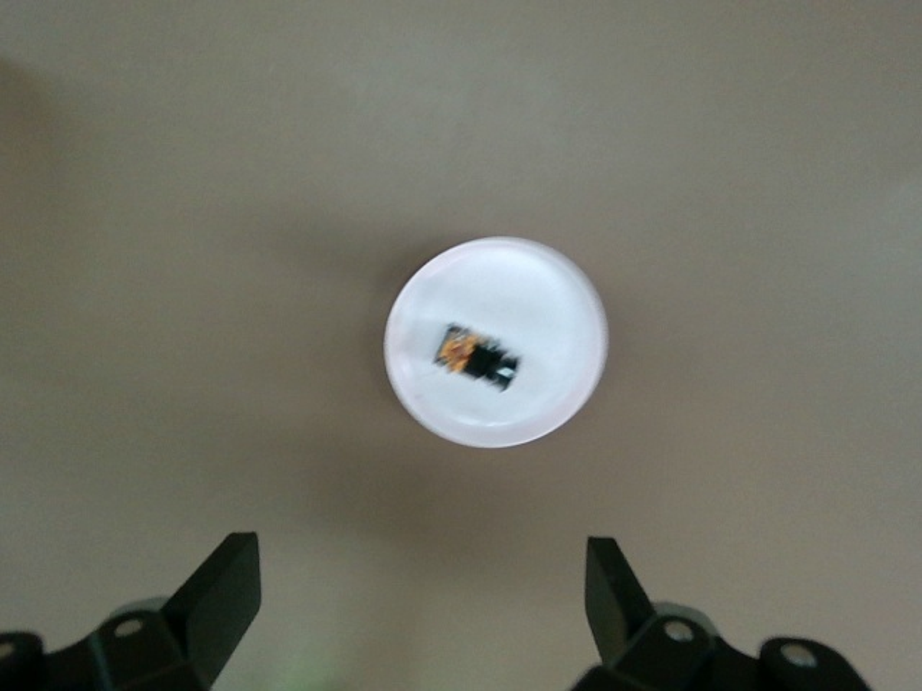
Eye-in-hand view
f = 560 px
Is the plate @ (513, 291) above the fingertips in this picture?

Yes.

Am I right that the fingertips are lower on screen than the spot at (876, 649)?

No.

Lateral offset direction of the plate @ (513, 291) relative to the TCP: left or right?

I'd say right.

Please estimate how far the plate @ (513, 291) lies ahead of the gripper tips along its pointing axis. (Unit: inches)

The plate @ (513, 291): 12.4 inches.

